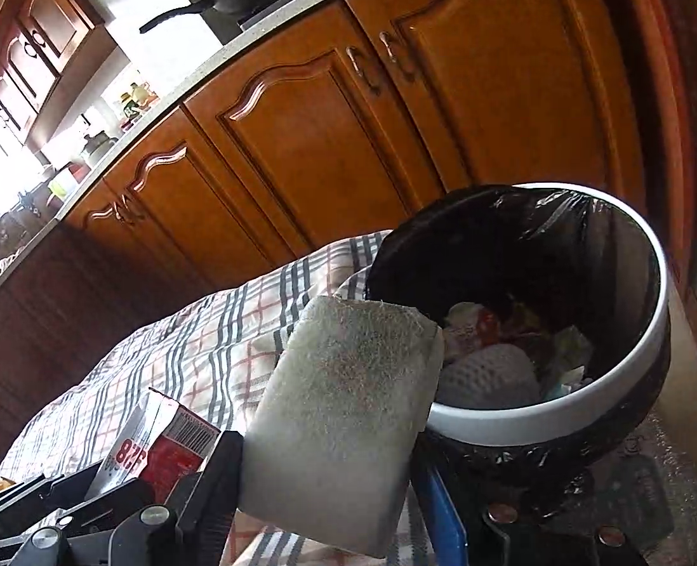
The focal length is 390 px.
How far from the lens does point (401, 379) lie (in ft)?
0.37

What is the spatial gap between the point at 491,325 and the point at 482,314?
1.1cm

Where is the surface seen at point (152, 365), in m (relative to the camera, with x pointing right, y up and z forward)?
(-0.220, -0.088, 0.392)

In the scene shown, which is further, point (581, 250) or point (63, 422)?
point (63, 422)

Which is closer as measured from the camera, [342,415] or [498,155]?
[342,415]

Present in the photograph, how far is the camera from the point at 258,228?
3.281 ft

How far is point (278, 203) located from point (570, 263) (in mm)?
763

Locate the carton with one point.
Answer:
[165, 450]

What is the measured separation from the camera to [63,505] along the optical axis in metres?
0.11

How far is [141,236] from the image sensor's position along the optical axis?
1150 mm

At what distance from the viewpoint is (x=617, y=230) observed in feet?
0.69

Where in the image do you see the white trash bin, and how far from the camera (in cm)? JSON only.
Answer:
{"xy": [660, 342], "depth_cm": 14.2}

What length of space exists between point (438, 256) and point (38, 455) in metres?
0.63

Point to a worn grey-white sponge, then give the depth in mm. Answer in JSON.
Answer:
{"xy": [346, 418], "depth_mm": 108}

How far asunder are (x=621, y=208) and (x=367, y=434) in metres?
0.21

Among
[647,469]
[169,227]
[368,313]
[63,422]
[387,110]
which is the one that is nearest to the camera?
[368,313]

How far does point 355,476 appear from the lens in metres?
0.10

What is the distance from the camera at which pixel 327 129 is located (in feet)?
2.48

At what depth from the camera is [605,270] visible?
242mm

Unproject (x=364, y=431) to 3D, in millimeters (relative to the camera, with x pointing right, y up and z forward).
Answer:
(5, -42, 106)
